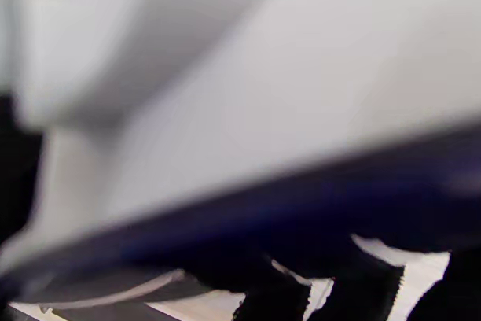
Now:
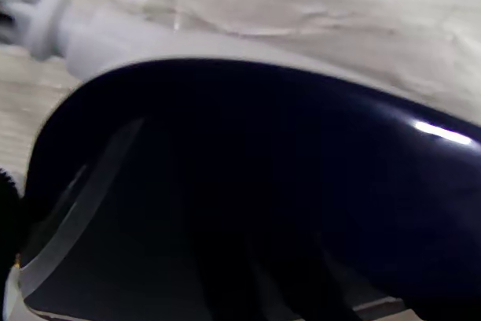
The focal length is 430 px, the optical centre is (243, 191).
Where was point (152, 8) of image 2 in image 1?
out of view
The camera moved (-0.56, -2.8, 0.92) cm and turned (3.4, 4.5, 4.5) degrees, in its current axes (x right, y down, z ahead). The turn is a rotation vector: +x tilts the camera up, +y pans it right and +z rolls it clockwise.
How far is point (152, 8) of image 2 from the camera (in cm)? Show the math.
In image 1: out of view, so can't triangulate
Depth ≈ 9.3 cm
